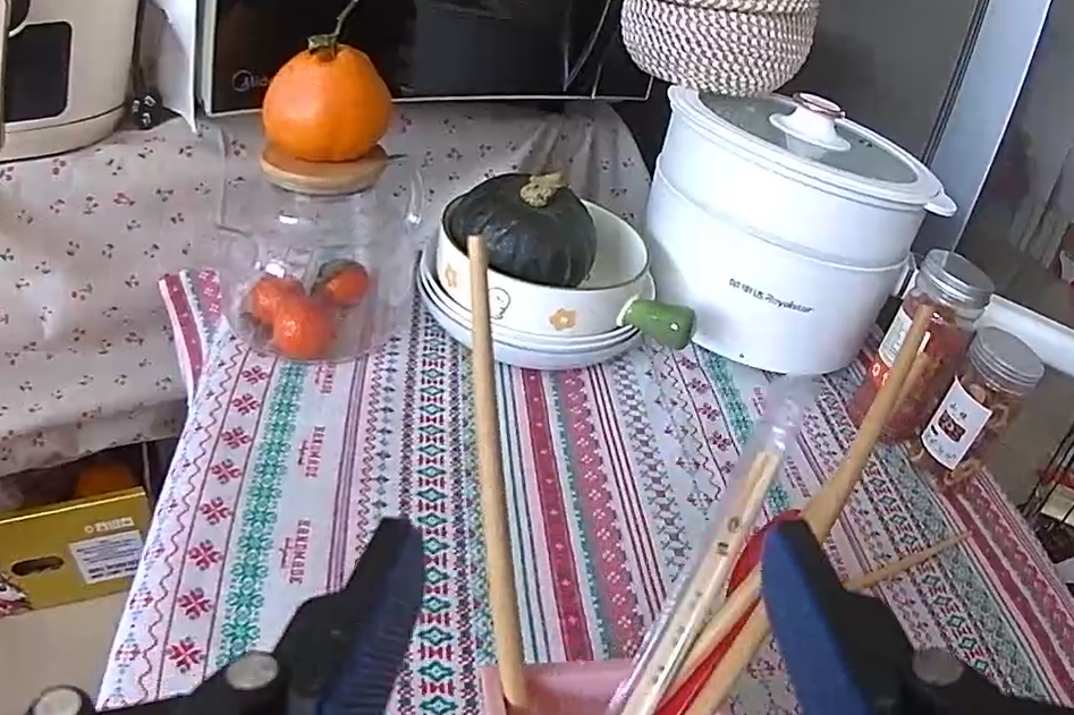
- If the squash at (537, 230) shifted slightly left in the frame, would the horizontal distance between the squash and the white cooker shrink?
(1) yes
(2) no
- (2)
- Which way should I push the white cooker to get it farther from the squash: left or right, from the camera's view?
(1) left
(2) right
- (2)
